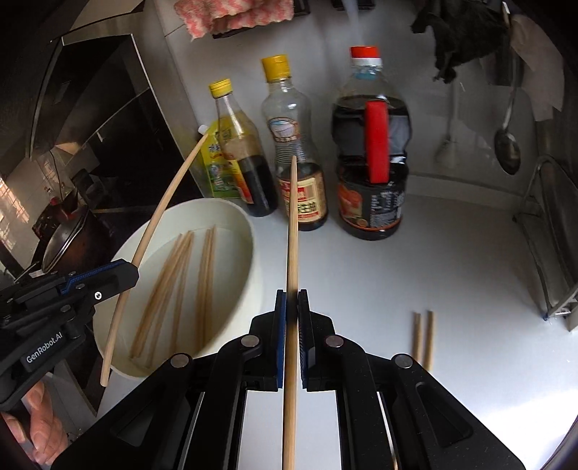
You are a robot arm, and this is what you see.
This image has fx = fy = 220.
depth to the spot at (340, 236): 13.2 inches
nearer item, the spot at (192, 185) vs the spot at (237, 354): the spot at (237, 354)
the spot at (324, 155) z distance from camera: 14.9 inches
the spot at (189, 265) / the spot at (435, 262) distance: 14.6 inches
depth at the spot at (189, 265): 12.9 inches
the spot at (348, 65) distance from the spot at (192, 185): 15.0 inches
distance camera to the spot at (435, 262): 10.5 inches
